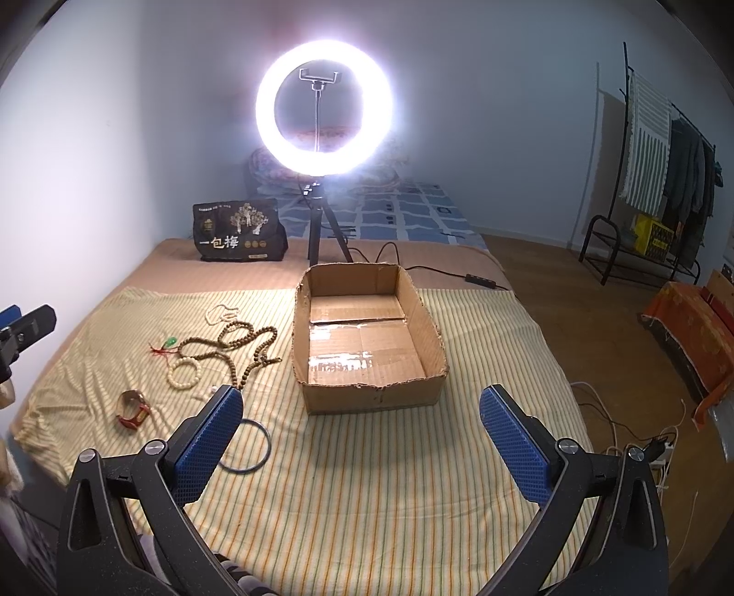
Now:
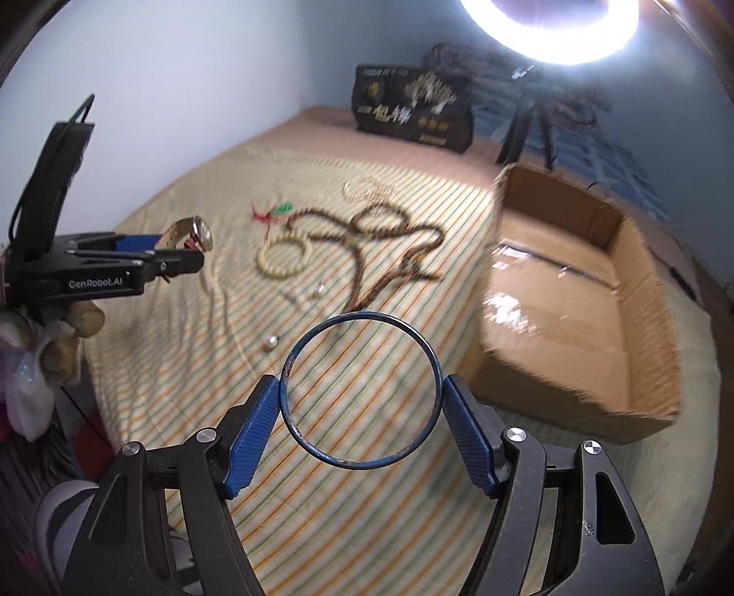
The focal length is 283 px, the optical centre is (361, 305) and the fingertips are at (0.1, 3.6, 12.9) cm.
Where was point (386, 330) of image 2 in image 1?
[259, 398]
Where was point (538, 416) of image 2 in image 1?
[353, 410]
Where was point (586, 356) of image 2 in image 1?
[385, 368]
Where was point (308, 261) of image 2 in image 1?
[201, 373]
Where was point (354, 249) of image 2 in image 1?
[225, 358]
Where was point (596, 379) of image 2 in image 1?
[395, 377]
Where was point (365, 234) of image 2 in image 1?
[229, 346]
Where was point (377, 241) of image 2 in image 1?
[237, 349]
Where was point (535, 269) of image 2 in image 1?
[339, 331]
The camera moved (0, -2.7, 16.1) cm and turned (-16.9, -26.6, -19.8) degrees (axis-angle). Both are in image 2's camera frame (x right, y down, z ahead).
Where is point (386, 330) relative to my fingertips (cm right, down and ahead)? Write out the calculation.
In image 1: (259, 398)
Lens distortion: too large to triangulate
Estimated depth ≈ 21.0 cm
Right of the camera = (x - centre x) * depth / focal length = (386 - 361) * 21.0 / 283 = 1.9 cm
Down from the camera = (y - centre y) * depth / focal length = (330 - 305) * 21.0 / 283 = 1.9 cm
Offset = (right, down, depth) - fingertips = (1.9, 1.9, 21.0) - (0.1, 3.6, 12.9) = (1.8, -1.7, 8.1) cm
Would the fingertips close on that exact spot? no
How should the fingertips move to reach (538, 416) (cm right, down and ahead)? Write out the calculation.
In image 1: (353, 410)
Lens distortion: too large to triangulate
Estimated depth ≈ 14.5 cm
Right of the camera ≈ 11.4 cm
Down from the camera ≈ 7.2 cm
Offset = (right, down, depth) - fingertips = (11.4, 7.2, 14.5) - (0.1, 3.6, 12.9) = (11.3, 3.6, 1.6) cm
Would the fingertips close on that exact spot? no
